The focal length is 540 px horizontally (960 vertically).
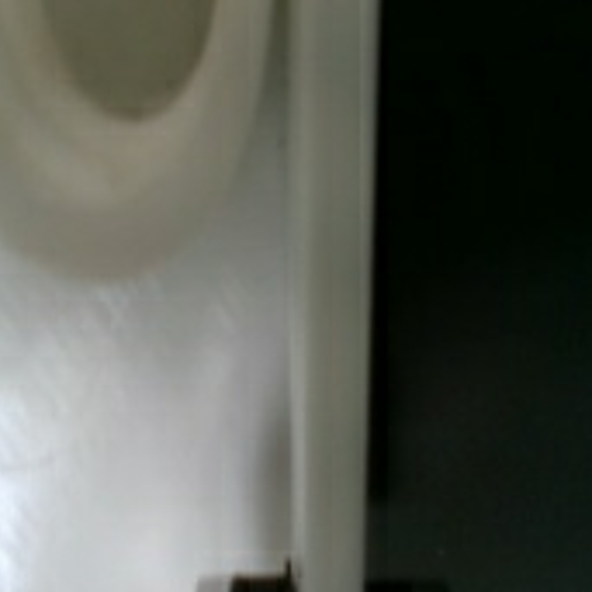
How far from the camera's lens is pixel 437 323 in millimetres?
71

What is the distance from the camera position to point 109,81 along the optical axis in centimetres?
6.1

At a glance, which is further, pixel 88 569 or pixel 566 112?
pixel 88 569

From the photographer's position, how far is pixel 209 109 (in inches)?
2.43

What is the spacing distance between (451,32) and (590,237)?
0.024 m

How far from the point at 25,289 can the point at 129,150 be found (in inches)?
1.14

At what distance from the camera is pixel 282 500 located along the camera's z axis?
0.075m

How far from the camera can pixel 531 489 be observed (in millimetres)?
77

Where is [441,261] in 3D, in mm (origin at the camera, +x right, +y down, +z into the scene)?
(18, -2, 69)

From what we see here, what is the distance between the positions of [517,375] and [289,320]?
0.101 feet

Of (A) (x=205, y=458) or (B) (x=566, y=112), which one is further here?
(A) (x=205, y=458)

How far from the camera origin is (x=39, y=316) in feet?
0.267

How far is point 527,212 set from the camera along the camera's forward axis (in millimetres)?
69

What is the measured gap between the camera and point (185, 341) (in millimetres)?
84

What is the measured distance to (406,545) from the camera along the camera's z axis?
0.077 metres

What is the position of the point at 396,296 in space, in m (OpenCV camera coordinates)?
(0.013, 0.000, 0.070)

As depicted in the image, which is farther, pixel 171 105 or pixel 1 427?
pixel 1 427

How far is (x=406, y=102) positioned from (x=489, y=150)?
1.1 cm

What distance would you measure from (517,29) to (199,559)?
0.066 m

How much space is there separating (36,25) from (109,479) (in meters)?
0.044

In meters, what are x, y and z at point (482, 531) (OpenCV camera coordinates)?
(0.026, 0.019, 0.078)
